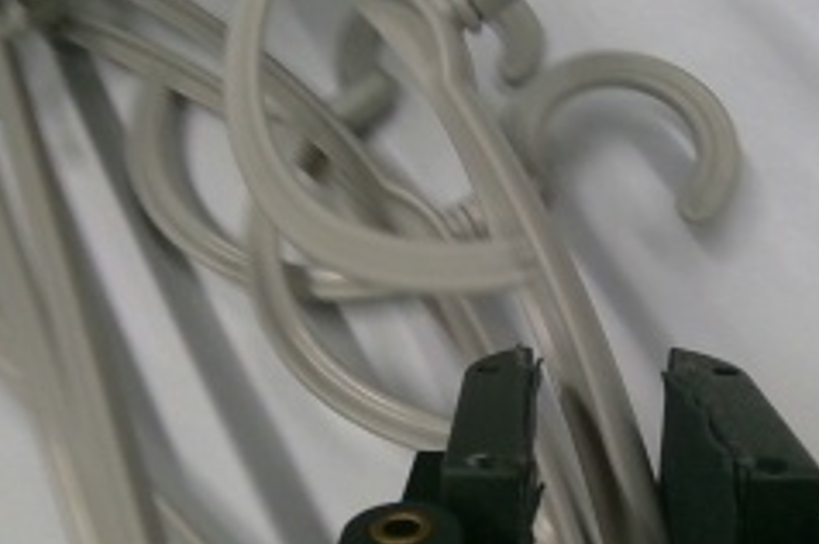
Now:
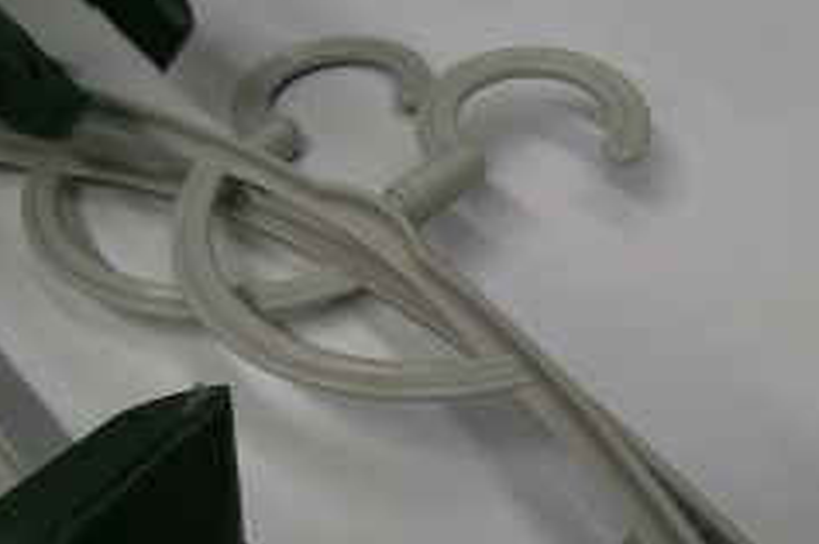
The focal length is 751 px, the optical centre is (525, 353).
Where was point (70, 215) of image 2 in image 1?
[172, 140]
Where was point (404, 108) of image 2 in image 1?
[507, 79]
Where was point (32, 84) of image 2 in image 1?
moved
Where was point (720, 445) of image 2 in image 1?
hidden
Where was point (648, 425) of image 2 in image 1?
hidden
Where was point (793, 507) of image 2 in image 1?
out of view
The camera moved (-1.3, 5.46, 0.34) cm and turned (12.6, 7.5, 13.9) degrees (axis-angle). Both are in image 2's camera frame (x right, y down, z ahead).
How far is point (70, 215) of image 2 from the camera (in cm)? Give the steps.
Match in image 1: (172, 140)
Lens distortion: small
Corrected for the turn = (172, 140) rotated by (-12.6, -7.5, -13.9) degrees = (31, 406)
Disparity in y = 406 - 215 = 191 px
Pixels from centre = 406 - 353 = 53 px
Depth = (focal length * move down - pixels from centre * move ahead) / disparity = (751 * 5.46 - 53 * 0.34) / 191 = (4100.46 - 18.02) / 191 = 4082.44 / 191 = 21.4 cm
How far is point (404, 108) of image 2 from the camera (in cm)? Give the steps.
Match in image 1: (507, 79)
Lens distortion: small
Corrected for the turn = (507, 79) rotated by (-12.6, -7.5, -13.9) degrees = (368, 274)
Disparity in y = 274 - 108 = 166 px
Pixels from centre = 274 - 353 = -79 px
Depth = (focal length * move down - pixels from centre * move ahead) / disparity = (751 * 5.46 - (-79) * 0.34) / 166 = (4100.46 - (-26.86)) / 166 = 4127.32 / 166 = 24.9 cm
